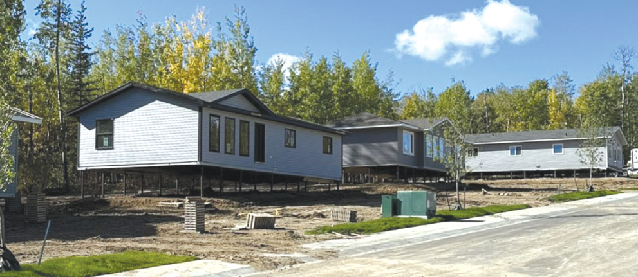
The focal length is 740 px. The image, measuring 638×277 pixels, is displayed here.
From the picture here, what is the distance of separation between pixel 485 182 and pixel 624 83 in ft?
121

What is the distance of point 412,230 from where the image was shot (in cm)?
2380

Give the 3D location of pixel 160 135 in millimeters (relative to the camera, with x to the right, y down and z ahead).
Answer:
(-6925, -112, 32208)

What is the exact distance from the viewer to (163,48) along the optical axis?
54955 mm

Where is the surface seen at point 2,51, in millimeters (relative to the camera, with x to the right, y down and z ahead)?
(-6106, -1679, 14060)

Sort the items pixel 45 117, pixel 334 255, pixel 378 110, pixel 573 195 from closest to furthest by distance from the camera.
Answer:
1. pixel 334 255
2. pixel 573 195
3. pixel 45 117
4. pixel 378 110

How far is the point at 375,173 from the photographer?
49387 millimetres

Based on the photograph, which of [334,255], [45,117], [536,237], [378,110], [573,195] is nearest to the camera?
[334,255]

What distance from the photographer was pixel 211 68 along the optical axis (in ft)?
172

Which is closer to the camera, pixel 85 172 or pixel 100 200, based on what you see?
pixel 100 200

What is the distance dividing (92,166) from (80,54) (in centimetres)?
1840

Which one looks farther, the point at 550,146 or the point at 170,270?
the point at 550,146

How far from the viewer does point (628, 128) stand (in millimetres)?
80414

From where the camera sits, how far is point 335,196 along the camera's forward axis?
3675cm

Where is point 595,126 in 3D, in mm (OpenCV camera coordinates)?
(17358, -734, 47741)

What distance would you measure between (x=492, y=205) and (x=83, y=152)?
18830mm

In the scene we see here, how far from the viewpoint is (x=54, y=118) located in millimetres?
50675

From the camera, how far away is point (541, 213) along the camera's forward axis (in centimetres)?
3062

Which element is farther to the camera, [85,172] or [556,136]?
[556,136]

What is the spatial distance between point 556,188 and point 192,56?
1027 inches

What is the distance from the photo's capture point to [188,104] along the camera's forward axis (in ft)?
103

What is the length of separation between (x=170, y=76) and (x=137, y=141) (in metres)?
18.5

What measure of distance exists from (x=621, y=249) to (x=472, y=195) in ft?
70.4
